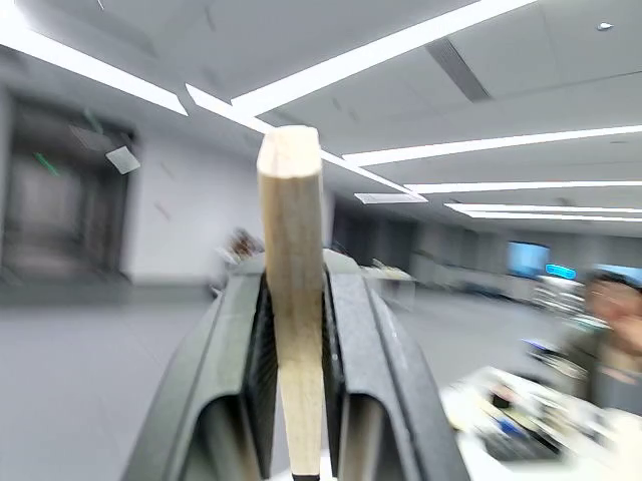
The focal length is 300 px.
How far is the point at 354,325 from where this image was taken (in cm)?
6.3

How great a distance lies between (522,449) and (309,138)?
958mm

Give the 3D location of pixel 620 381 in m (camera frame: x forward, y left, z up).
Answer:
(0.970, -0.981, -0.417)

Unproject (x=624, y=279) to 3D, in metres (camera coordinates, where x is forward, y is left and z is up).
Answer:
(1.099, -1.120, -0.097)

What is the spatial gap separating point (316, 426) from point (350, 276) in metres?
0.064

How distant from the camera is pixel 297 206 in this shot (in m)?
0.066

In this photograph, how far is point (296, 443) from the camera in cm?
11.2

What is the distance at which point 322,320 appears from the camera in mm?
77

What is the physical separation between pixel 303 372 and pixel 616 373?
4.541 ft

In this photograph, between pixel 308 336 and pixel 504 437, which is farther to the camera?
pixel 504 437

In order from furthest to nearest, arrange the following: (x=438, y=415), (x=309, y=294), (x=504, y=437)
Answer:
(x=504, y=437) > (x=309, y=294) > (x=438, y=415)

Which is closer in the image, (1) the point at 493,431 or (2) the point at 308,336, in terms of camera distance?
(2) the point at 308,336

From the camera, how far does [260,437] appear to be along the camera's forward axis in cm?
6.1

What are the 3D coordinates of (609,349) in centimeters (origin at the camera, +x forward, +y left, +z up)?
(104.5, -101.2, -33.5)

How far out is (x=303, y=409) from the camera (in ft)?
0.326

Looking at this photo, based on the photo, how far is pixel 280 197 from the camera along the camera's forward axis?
65 millimetres

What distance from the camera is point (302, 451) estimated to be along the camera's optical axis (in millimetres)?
115

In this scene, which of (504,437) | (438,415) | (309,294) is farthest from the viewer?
(504,437)

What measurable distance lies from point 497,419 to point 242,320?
1.062 meters

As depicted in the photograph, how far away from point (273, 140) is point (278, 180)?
1.6cm

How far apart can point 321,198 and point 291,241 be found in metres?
0.012

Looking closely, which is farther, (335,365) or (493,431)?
(493,431)

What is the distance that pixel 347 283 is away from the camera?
2.86 inches
